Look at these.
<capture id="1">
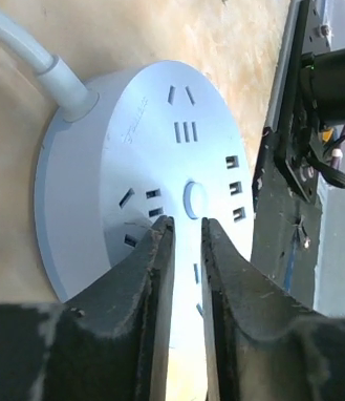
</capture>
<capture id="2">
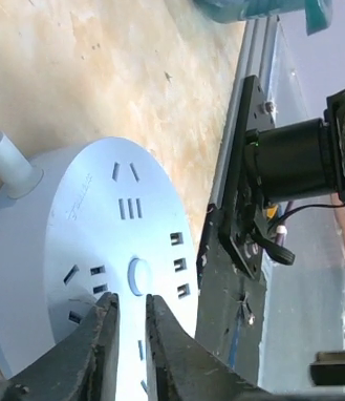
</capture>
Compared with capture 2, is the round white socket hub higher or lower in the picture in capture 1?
Higher.
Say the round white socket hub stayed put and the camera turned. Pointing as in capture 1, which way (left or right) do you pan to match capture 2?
Right.
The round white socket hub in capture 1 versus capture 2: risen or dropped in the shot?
Risen.
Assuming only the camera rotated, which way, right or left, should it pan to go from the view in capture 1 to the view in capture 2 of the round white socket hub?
Right.
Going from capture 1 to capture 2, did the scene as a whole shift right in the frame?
No.
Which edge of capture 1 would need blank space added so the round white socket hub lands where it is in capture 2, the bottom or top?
Top.
